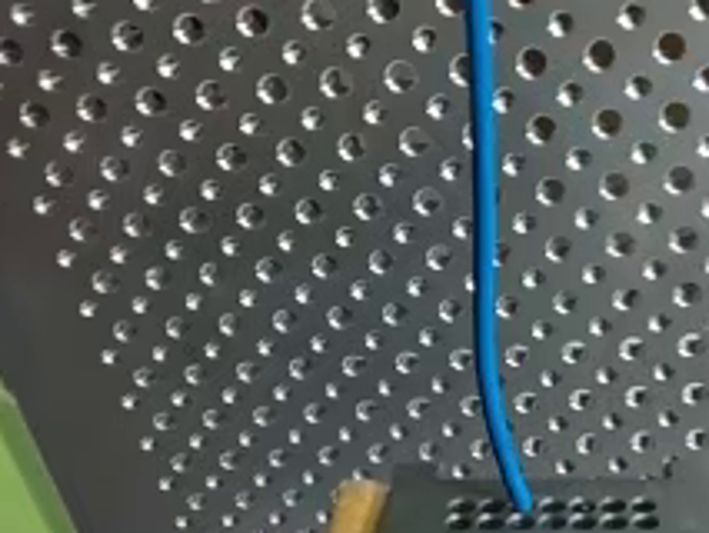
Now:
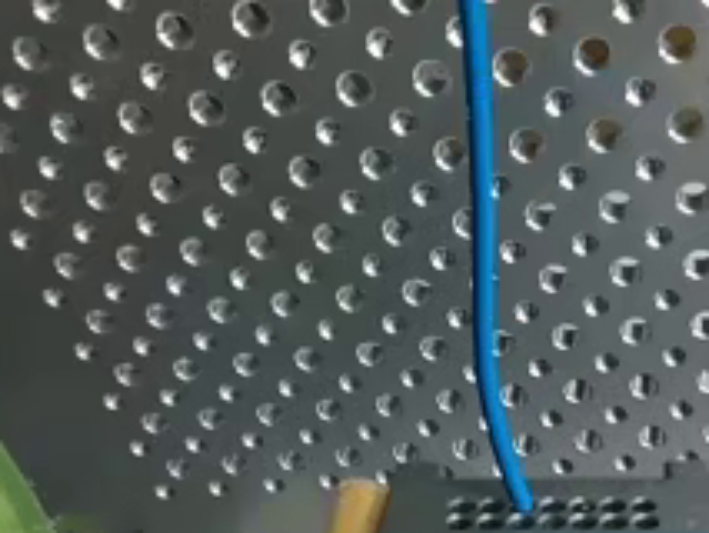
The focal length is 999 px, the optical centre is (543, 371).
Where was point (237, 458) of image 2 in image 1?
[263, 531]
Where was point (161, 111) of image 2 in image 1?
[236, 266]
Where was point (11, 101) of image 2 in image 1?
[119, 252]
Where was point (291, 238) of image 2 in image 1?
[326, 362]
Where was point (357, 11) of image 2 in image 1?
[393, 205]
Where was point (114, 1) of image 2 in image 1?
[210, 188]
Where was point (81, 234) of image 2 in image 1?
[159, 351]
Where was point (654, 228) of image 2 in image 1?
[607, 367]
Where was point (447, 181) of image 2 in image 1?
[451, 326]
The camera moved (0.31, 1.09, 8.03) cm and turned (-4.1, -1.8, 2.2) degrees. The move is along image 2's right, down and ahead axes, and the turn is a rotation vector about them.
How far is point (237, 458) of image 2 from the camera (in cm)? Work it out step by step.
Match in image 1: (263, 531)
Lens distortion: small
With the camera's turn undone = (263, 531) rotated by (4.1, 1.8, -2.2) degrees = (304, 467)
Disparity in x = 304 - 237 = 67 px
Pixels from centre = 304 - 543 = -239 px
Depth = (focal length · move right - pixels from centre · move ahead) / disparity = (999 · 0.31 - (-239) · 8.03) / 67 = (309.69 - (-1919.17)) / 67 = 2228.86 / 67 = 33.3 cm
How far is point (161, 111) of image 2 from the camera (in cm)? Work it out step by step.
Match in image 1: (236, 266)
Lens distortion: small
With the camera's turn undone = (236, 266) rotated by (4.1, 1.8, -2.2) degrees = (262, 206)
Disparity in x = 262 - 161 = 101 px
Pixels from centre = 262 - 543 = -281 px
Depth = (focal length · move right - pixels from centre · move ahead) / disparity = (999 · 0.31 - (-281) · 8.03) / 101 = (309.69 - (-2256.43)) / 101 = 2566.12 / 101 = 25.4 cm
